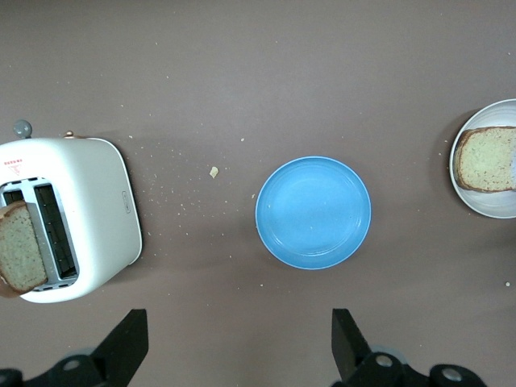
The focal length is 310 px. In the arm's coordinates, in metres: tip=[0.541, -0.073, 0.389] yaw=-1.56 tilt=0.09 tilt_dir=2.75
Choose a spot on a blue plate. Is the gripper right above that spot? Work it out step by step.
Blue plate: at (312, 215)
Spot straight below the gripper: (262, 194)
Error right in the picture ≈ 0.087 m
Error up in the picture ≈ -0.041 m
Picture right, in the arm's axes = (cos(yaw), sin(yaw)) = (cos(-1.56), sin(-1.56)) = (0.011, -1.000)
Picture up, in the arm's axes = (-sin(yaw), cos(yaw)) = (1.000, 0.011)
Move = error right · picture right + error up · picture up = 0.087 · (0.011, -1.000) + (-0.041) · (1.000, 0.011) = (-0.040, -0.087) m
New position = tip + move = (0.541, -0.073) + (-0.040, -0.087) = (0.501, -0.160) m
Length of the move = √((-0.040)² + (-0.087)²) = 0.096 m
Lined up (within 0.02 m)? 0.096 ≥ 0.02, so no
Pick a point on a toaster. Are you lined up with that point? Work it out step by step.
Toaster: at (70, 177)
Spot straight below the gripper: (262, 194)
Error right in the picture ≈ -0.240 m
Error up in the picture ≈ 0.052 m
Picture right, in the arm's axes = (cos(yaw), sin(yaw)) = (cos(-1.56), sin(-1.56)) = (0.011, -1.000)
Picture up, in the arm's axes = (-sin(yaw), cos(yaw)) = (1.000, 0.011)
Move = error right · picture right + error up · picture up = -0.240 · (0.011, -1.000) + 0.052 · (1.000, 0.011) = (0.049, 0.241) m
New position = tip + move = (0.541, -0.073) + (0.049, 0.241) = (0.590, 0.168) m
Length of the move = √(0.049² + 0.241²) = 0.246 m
Lined up (within 0.02 m)? 0.246 ≥ 0.02, so no
